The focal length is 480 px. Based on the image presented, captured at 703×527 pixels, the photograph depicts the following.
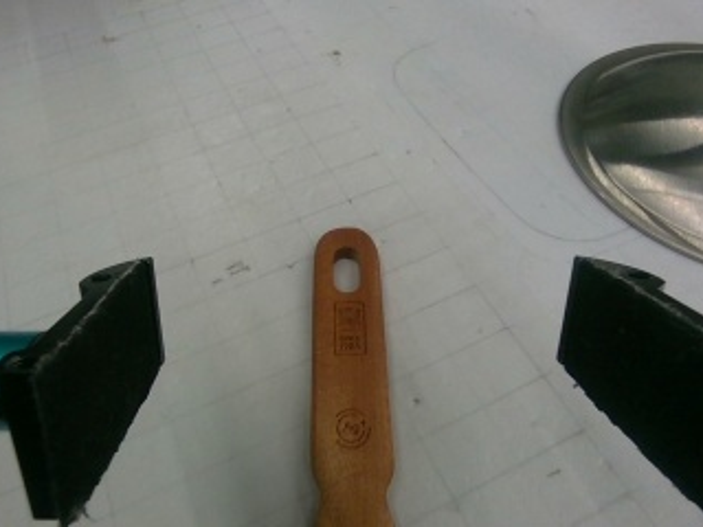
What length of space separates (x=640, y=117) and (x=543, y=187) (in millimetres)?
64

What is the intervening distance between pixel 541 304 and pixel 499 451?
5.7cm

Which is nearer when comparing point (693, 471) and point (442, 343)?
point (693, 471)

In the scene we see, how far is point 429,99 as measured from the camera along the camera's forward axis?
243 mm

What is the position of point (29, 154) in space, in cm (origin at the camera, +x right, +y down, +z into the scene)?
(-15.7, -5.3, 21.9)

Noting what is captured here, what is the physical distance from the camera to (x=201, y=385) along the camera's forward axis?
0.160 meters

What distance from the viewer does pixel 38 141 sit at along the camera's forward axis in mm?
224

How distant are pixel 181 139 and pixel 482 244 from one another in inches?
5.80

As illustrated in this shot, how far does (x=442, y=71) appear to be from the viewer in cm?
25.7

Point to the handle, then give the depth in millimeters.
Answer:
(348, 363), 155 millimeters

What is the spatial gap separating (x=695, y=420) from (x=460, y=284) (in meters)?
0.117

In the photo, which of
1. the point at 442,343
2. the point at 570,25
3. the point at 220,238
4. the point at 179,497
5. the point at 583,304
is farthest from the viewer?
the point at 570,25

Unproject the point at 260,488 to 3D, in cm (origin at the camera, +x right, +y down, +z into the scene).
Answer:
(-2.8, 6.9, 14.3)

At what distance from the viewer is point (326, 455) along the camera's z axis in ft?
0.459

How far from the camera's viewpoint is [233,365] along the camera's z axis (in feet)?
0.538

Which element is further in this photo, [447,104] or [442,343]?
[447,104]

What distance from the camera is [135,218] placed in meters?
0.198

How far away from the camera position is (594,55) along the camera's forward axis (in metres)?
0.265
